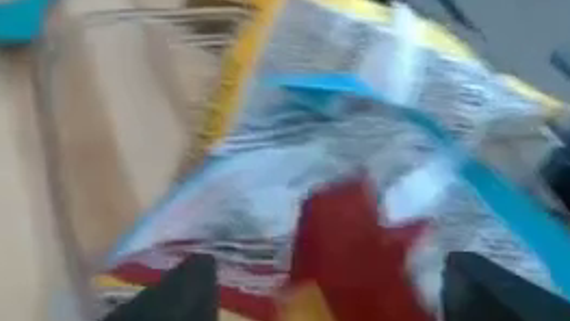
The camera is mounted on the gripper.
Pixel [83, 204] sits 285 mm from the camera.
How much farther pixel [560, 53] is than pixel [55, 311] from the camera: 416 mm.
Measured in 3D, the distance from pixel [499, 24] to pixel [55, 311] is 2383 mm.
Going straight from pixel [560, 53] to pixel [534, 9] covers 2098 mm.
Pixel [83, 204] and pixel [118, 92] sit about 74 mm from each other.
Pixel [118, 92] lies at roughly 338 mm from the camera.
